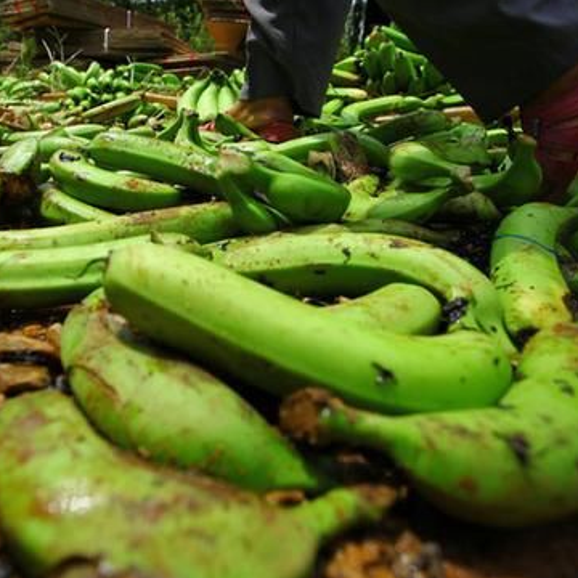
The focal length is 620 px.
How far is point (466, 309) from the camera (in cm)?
37.6
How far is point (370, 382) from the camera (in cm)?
29.6
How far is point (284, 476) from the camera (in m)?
0.289
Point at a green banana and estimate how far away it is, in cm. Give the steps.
Position in the image: (304, 331)
Endpoints: (105, 283), (500, 392)
Size in pixels = √((500 - 105)² + (392 - 283)²) = 410 px
Real size ≈ 20.3 cm
Depth = focal length × real size / size in pixels = 620 × 20.3 / 410 = 30.7 cm
